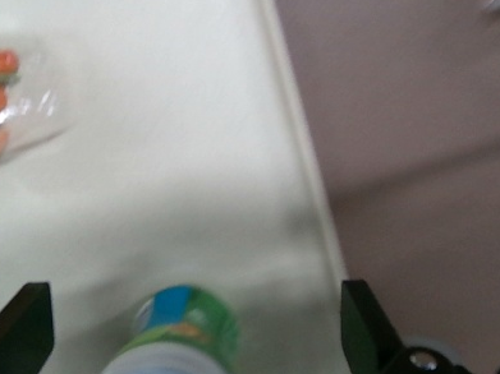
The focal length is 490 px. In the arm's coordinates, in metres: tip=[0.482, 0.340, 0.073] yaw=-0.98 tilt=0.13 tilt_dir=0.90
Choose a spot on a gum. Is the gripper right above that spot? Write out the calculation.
Gum: at (178, 352)
Going straight down, the gripper lands at: (220, 226)
Error right in the image: about -0.010 m
Error up in the image: about -0.026 m
Image right, in the arm's axes = (cos(yaw), sin(yaw)) = (cos(-0.98), sin(-0.98)) = (0.557, -0.830)
Image up, in the arm's axes = (-sin(yaw), cos(yaw)) = (0.830, 0.557)
Move = error right * image right + error up * image up = -0.010 * (0.557, -0.830) + (-0.026) * (0.830, 0.557) = (-0.027, -0.006) m
Goal = tip + move = (0.482, 0.340) + (-0.027, -0.006) = (0.455, 0.334) m
Distance to move = sqrt((-0.027)^2 + (-0.006)^2) = 0.028 m
Lined up (within 0.02 m)? 0.028 >= 0.02, so no
